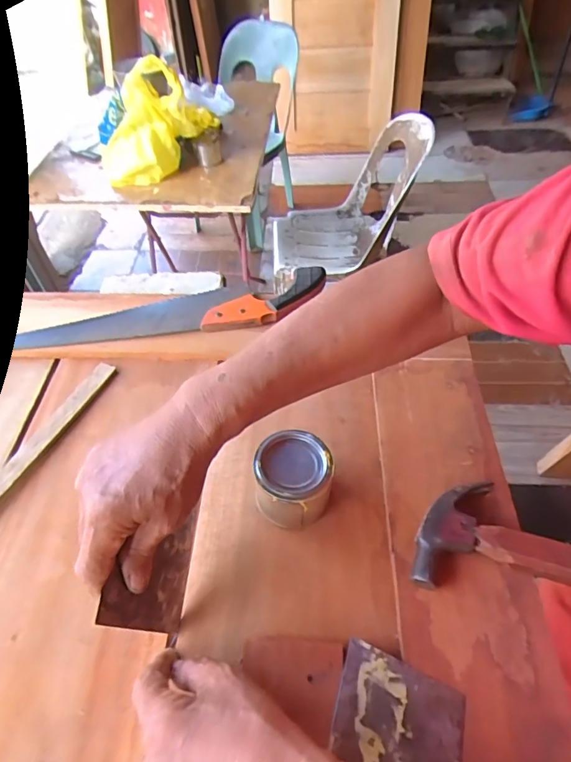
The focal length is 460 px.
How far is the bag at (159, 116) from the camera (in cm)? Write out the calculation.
Edge pixels: (182, 87), (104, 171)
Actual size ≈ 25.8 cm
Size in pixels = sqrt((182 - 104)^2 + (171 - 87)^2) = 115 px
Depth = focal length * actual size / size in pixels = 460 * 25.8 / 115 = 103.2 cm
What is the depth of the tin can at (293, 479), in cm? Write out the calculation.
Edge pixels: (293, 429), (293, 529)
Actual size ≈ 9.4 cm
Size in pixels = 529 - 429 = 100 px
Depth = focal length * actual size / size in pixels = 460 * 9.4 / 100 = 43.2 cm
